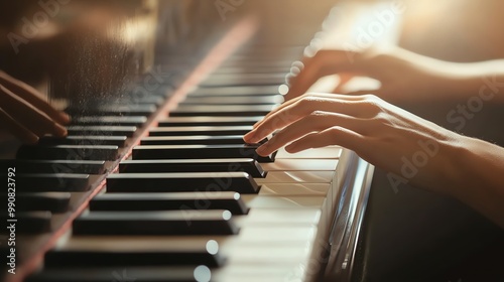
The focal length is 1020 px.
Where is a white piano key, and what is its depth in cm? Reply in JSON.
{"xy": [266, 253], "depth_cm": 53.5}
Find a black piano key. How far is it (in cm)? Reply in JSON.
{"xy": [131, 258], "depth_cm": 53.3}
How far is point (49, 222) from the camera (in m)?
0.562
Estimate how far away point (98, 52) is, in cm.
66.2
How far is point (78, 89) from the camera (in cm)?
62.4
